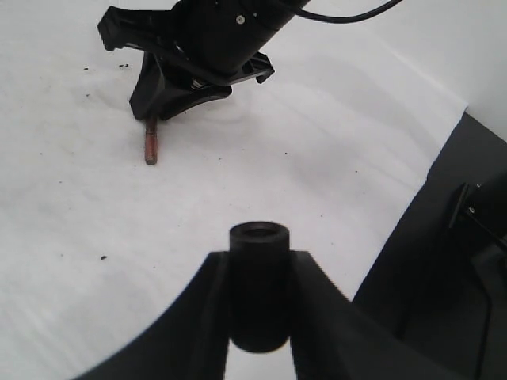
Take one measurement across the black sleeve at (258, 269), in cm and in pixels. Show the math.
Actual span ≈ 3.6 cm
Endpoints: (255, 352), (261, 222)
Span in pixels = √((261 − 255)² + (352 − 222)²) = 130 px
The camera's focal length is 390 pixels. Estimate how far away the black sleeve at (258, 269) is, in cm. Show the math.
Distance from the camera = focal length × actual span ÷ span in pixels = 390 × 3.6 ÷ 130 = 10.8 cm
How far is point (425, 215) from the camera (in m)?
0.422
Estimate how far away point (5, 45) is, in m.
0.331
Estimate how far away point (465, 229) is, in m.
0.435
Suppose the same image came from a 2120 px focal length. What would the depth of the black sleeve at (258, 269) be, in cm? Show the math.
Distance from the camera = focal length × actual span ÷ span in pixels = 2120 × 3.6 ÷ 130 = 58.7 cm
